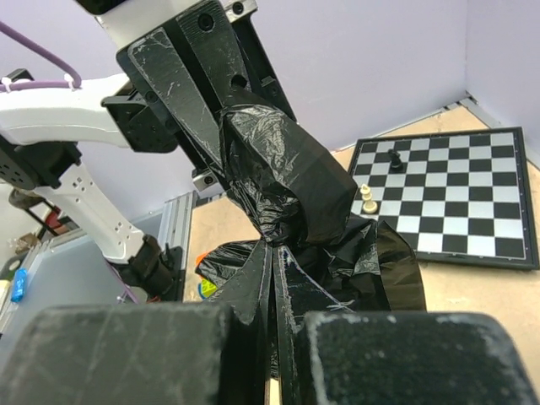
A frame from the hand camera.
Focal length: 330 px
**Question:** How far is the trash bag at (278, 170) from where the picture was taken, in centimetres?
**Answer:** The distance between the lens and the trash bag at (278, 170) is 13.3cm.

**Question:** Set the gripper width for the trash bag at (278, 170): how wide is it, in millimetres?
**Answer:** From the image, the width of the trash bag at (278, 170) is estimated at 46mm.

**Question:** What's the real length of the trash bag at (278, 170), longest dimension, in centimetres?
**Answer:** The real-world length of the trash bag at (278, 170) comes to approximately 7.9cm.

